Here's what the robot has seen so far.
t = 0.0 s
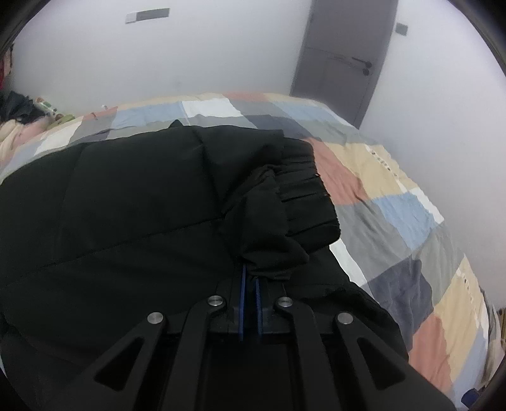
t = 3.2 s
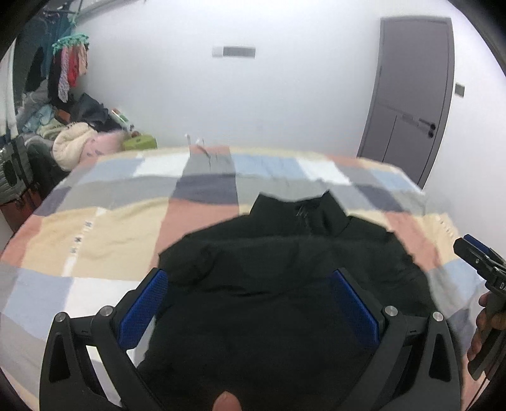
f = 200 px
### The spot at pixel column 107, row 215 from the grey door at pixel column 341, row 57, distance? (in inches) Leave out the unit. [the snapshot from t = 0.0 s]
68

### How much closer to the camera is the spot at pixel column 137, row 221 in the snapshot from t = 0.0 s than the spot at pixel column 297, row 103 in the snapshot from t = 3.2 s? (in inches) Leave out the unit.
54

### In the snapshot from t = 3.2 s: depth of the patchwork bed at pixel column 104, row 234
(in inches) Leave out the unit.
15

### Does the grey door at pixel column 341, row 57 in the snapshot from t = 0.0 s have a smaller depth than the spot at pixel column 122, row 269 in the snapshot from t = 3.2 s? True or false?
false

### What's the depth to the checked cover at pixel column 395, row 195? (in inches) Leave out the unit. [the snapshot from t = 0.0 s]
17

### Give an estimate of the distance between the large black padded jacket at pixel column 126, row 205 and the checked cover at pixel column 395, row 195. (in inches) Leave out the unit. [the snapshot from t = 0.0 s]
23

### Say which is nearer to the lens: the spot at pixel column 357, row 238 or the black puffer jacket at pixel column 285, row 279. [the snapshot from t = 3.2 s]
black puffer jacket at pixel column 285, row 279

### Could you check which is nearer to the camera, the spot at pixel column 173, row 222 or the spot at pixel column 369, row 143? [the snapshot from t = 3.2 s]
spot at pixel column 173, row 222

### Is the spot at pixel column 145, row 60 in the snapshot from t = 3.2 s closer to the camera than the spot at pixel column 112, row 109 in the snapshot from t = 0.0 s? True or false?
false

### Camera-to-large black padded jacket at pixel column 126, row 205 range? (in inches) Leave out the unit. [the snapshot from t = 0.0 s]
4

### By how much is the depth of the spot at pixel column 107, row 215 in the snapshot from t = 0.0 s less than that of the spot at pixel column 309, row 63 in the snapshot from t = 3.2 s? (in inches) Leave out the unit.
45

